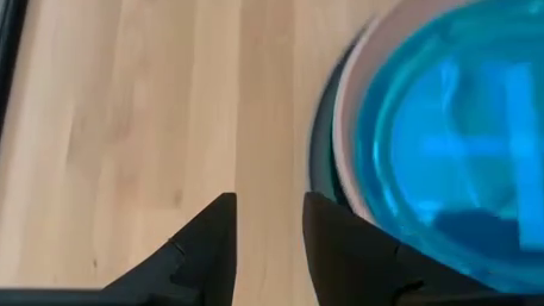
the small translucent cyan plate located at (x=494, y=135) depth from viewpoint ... 21.5 cm.
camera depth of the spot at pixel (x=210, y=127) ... 31.7 cm.
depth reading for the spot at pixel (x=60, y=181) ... 36.3 cm.
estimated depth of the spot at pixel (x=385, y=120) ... 22.7 cm.
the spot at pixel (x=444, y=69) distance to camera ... 22.7 cm.
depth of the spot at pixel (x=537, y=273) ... 19.1 cm.
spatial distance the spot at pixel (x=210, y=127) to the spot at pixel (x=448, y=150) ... 17.7 cm.
